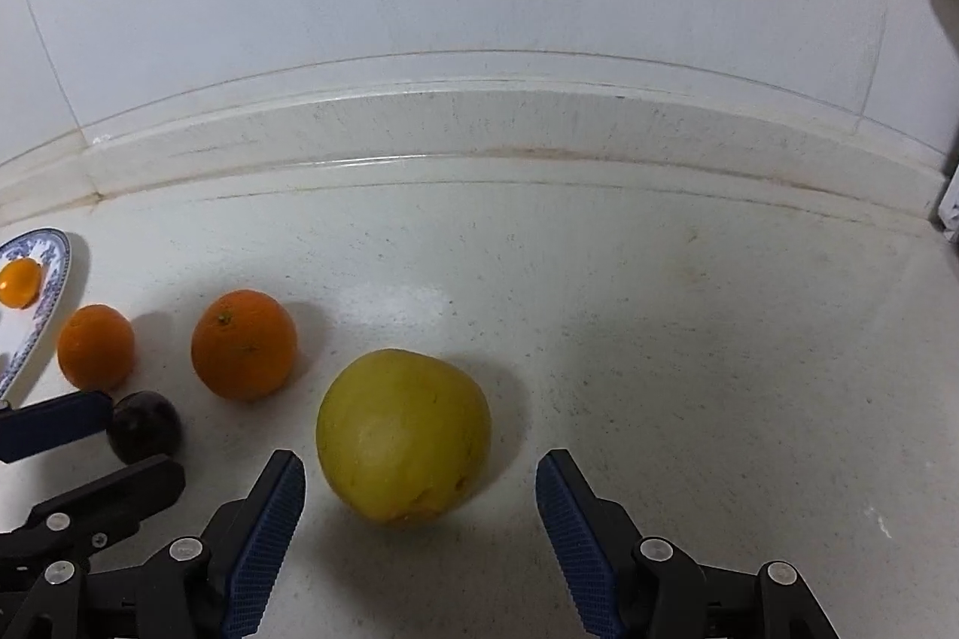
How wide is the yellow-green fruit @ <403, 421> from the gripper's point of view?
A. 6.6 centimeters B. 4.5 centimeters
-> B.
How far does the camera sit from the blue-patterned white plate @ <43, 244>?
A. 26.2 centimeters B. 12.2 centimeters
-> A.
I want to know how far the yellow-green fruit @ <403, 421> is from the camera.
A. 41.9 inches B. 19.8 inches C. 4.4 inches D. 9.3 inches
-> C.
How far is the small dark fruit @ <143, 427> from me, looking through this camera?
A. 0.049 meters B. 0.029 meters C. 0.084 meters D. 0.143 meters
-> D.
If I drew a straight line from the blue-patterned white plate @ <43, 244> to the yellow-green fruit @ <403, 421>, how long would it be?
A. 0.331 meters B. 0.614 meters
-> A.
